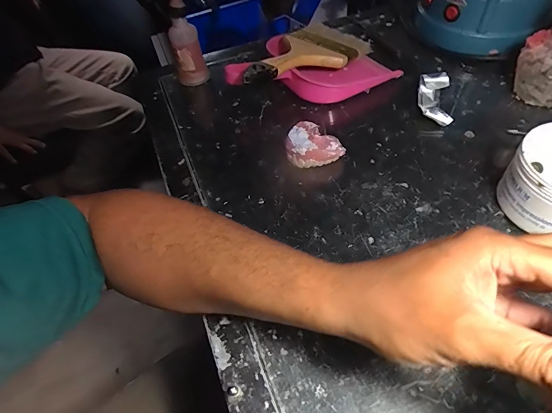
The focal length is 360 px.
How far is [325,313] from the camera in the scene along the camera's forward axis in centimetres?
20.5

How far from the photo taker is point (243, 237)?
254 mm

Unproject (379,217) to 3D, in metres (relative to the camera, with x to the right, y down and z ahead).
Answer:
(0.099, 0.010, 0.346)

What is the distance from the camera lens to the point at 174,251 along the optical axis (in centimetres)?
26.2

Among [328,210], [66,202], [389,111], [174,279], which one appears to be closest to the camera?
[174,279]

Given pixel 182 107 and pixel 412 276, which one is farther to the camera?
pixel 182 107

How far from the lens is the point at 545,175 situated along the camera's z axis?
1.161ft

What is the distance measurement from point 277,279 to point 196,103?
1.101 ft

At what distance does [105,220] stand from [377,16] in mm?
532

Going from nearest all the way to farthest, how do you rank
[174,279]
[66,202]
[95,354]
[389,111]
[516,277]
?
1. [516,277]
2. [174,279]
3. [66,202]
4. [389,111]
5. [95,354]

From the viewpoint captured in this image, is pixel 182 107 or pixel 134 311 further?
pixel 134 311

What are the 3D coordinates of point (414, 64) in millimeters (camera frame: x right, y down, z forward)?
(190, -194, 495)

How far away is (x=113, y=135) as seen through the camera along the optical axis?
1.167 m

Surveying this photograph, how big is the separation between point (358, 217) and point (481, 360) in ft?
0.657

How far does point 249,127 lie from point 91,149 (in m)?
0.949

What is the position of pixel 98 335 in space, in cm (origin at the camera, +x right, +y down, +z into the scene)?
(-56.2, 40.8, 114.7)

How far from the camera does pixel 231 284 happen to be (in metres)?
0.237

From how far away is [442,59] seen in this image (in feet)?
1.644

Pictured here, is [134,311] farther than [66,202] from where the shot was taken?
Yes

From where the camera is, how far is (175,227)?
0.875 feet

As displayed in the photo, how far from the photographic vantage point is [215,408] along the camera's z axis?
51.7 cm

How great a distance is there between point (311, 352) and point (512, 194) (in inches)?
8.77

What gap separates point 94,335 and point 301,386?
109.9 centimetres
